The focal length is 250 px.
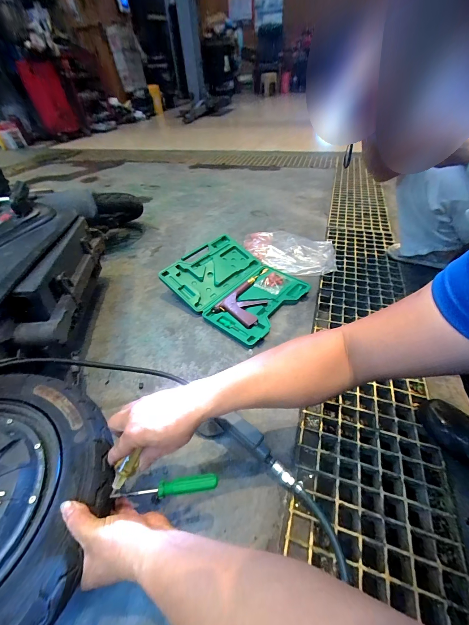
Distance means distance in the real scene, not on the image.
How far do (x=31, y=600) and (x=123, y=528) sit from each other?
96mm

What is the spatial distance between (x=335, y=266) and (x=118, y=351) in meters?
0.817

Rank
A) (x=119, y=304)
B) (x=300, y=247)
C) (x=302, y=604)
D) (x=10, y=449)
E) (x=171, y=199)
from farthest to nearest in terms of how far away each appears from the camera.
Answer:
(x=171, y=199), (x=300, y=247), (x=119, y=304), (x=10, y=449), (x=302, y=604)

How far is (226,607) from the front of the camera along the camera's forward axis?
189 millimetres

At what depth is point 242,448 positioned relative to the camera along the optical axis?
52.7 centimetres

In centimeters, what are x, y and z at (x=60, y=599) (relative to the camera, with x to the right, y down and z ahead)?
(-18.1, 29.9, 26.5)

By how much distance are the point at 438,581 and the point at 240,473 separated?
13.07 inches

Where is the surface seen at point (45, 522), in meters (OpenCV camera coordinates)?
(-0.221, 0.246, 0.297)

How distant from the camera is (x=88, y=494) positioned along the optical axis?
1.065ft

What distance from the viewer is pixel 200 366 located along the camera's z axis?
677 millimetres

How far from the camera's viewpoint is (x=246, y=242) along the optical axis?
3.436ft

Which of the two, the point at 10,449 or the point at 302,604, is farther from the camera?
the point at 10,449

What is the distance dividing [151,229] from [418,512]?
136.0cm

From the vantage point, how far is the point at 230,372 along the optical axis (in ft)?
1.157

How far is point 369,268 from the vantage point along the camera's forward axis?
97.5 cm

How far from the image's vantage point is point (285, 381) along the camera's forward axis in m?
0.334

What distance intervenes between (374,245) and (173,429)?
44.75 inches

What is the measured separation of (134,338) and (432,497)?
2.506ft

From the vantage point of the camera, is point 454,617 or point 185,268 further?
point 185,268

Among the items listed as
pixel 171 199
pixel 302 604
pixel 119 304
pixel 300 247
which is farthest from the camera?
pixel 171 199

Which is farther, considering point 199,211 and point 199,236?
point 199,211

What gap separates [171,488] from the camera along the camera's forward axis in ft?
1.139

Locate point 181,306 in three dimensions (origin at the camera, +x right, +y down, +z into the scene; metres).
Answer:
(-0.177, -0.019, 0.849)
